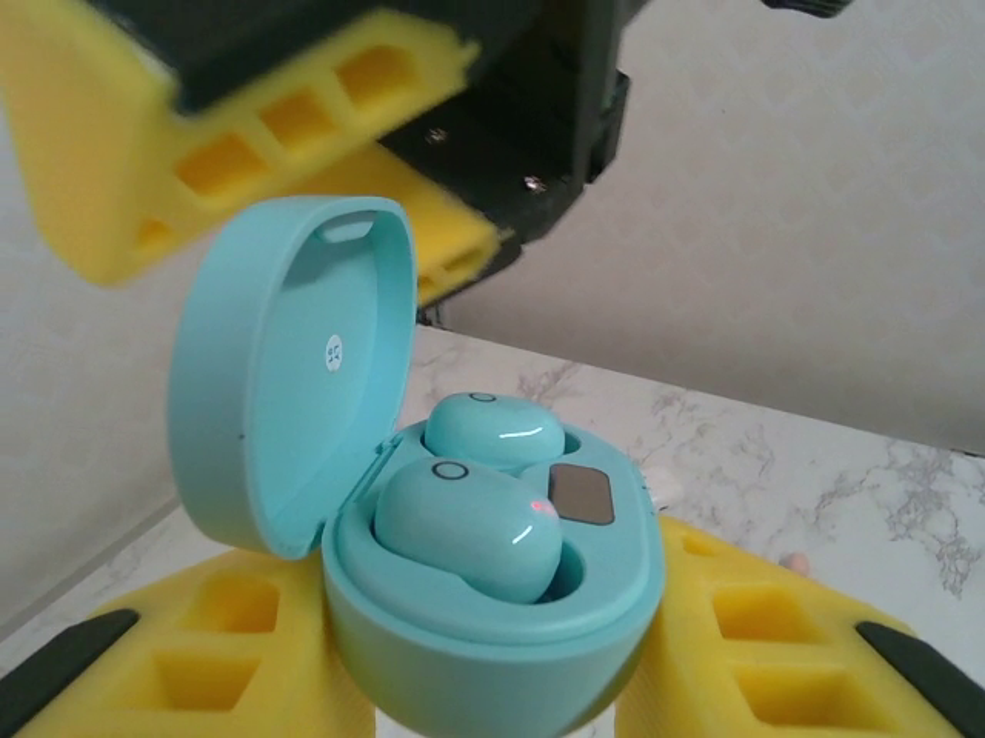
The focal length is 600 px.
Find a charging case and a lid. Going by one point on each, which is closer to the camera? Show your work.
Charging case: at (510, 652), depth: about 5.2 cm
Lid: at (285, 383), depth: about 7.3 cm
Compare the depths: 5.2 < 7.3
Answer: charging case
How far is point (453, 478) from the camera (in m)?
0.067
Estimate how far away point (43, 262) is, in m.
0.425
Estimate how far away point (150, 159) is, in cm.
6.7
